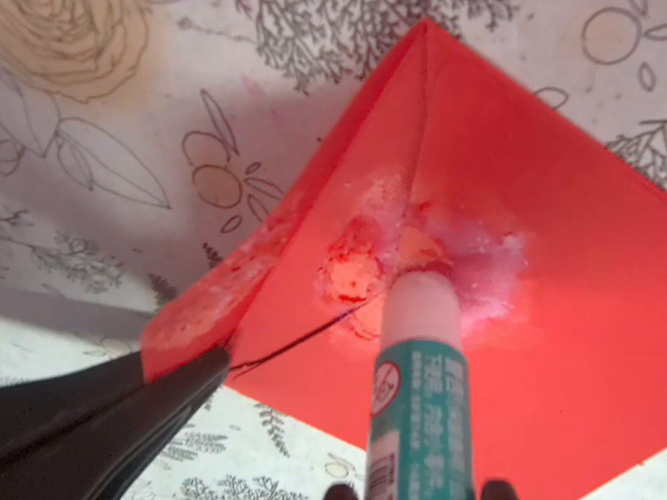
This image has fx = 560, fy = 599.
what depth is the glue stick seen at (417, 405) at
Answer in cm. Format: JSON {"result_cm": 8.7}
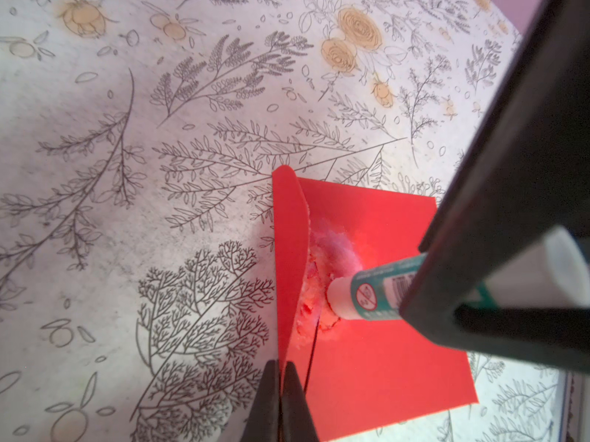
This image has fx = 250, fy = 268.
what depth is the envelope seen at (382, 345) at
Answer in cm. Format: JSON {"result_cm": 11.7}
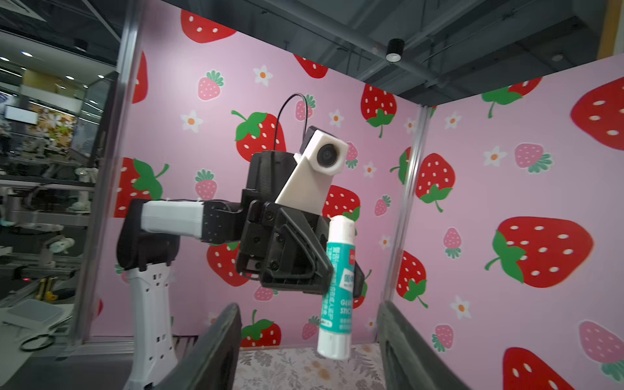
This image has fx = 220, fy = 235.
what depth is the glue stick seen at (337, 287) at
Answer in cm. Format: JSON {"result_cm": 13.6}
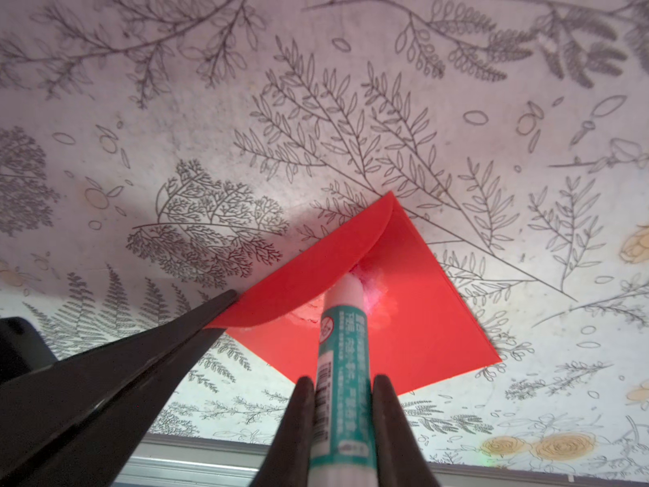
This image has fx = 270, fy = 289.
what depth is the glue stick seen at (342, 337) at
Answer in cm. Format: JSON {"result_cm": 8.6}
